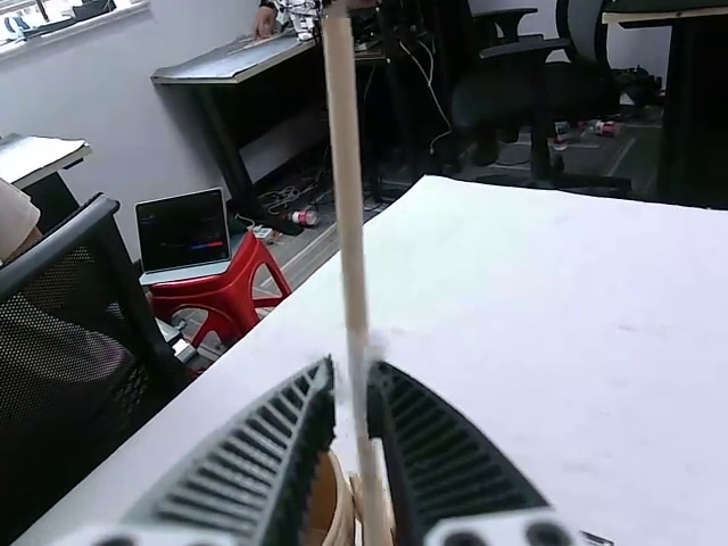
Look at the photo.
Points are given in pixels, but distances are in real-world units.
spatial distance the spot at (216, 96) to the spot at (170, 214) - 100 cm
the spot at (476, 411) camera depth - 42 cm
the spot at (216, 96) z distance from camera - 215 cm
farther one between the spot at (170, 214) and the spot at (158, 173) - The spot at (158, 173)
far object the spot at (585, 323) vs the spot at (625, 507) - The spot at (585, 323)
